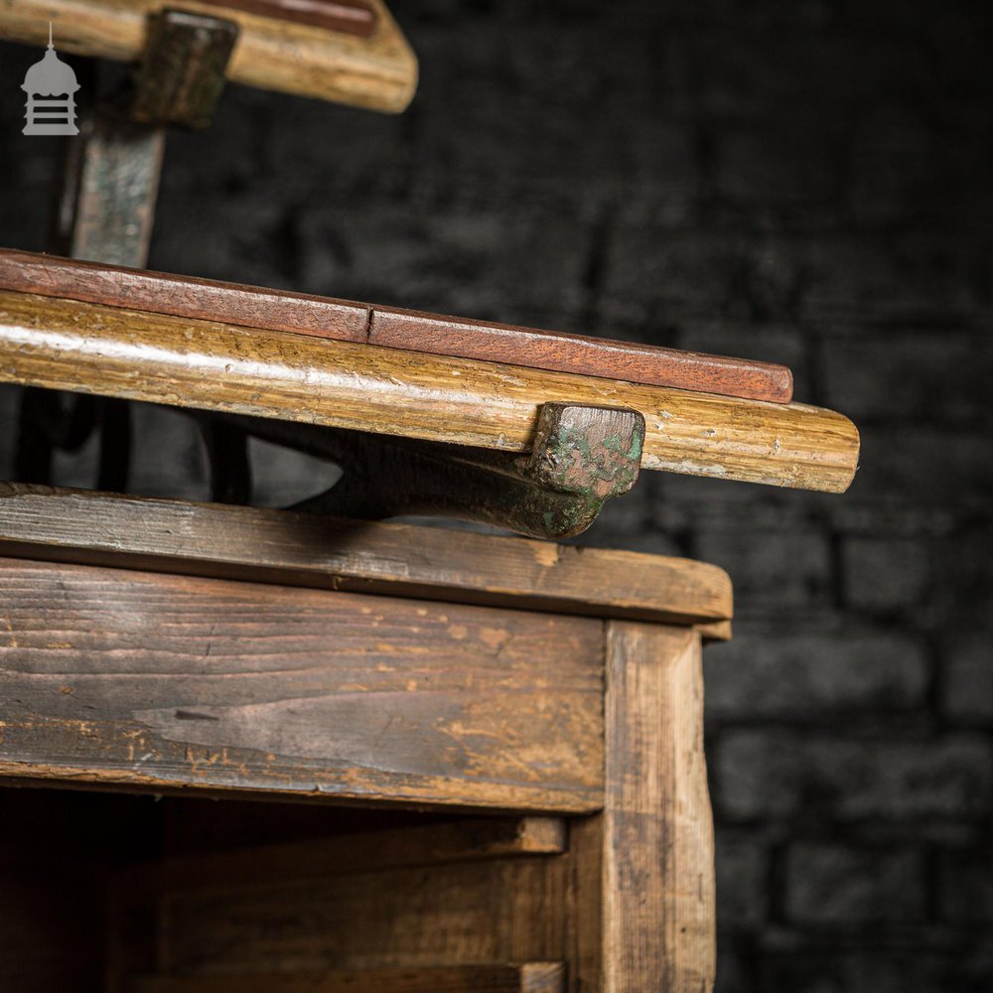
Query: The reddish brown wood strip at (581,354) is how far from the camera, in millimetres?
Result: About 864 mm.
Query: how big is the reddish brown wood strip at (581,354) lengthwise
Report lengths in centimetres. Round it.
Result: Around 17 cm, longest side.
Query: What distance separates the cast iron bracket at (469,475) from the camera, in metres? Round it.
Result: 0.92 m, roughly.
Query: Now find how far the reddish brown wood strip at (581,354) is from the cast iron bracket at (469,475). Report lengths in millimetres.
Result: Approximately 86 mm.
